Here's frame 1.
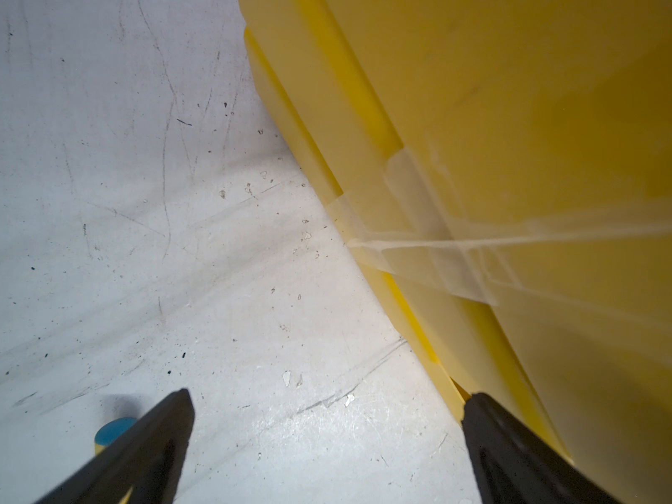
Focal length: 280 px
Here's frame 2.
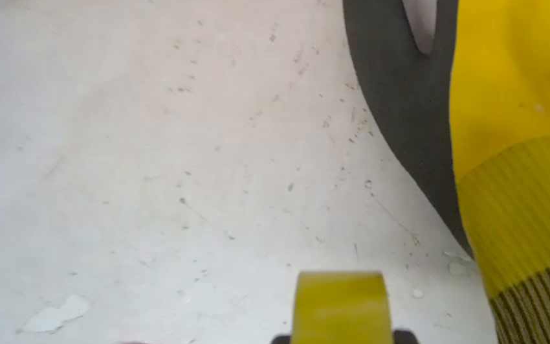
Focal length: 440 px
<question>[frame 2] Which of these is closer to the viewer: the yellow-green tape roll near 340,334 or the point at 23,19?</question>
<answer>I'd say the yellow-green tape roll near 340,334.</answer>
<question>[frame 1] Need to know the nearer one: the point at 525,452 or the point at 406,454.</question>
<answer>Should be the point at 525,452.</answer>
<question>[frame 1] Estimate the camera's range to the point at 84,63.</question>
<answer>Looks like 19.2 centimeters.</answer>
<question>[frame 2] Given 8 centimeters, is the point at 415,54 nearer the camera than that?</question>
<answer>No</answer>
